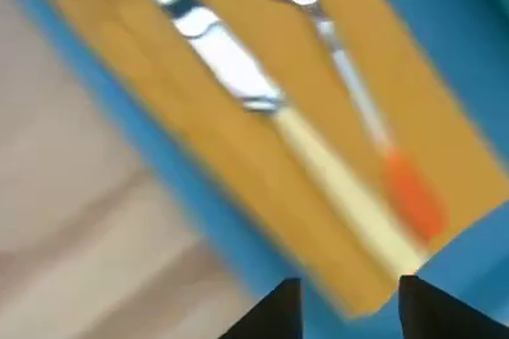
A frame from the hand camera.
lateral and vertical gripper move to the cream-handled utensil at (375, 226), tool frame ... right: 1.0 in / down: 1.0 in
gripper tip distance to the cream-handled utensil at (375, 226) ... 4.6 in
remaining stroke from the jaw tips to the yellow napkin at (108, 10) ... 3.9 in
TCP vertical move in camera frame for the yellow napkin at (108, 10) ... up
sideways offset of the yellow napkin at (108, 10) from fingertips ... left: 3.8 in
